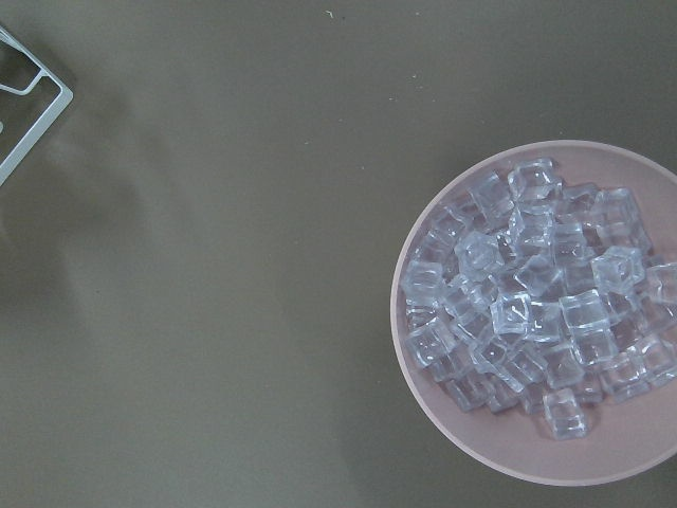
Q: Find the distance between the point at (1, 87) and the camera. A rough figure will do. Tell me briefly.
A: About 0.41 meters from the camera.
Q: Find the distance between the point at (660, 196) and the camera. A rough figure will do. Tell me briefly.
A: About 0.29 meters from the camera.
Q: Find the distance between the point at (47, 328) and the camera. A rough figure will do. Tell me briefly.
A: About 0.41 meters from the camera.
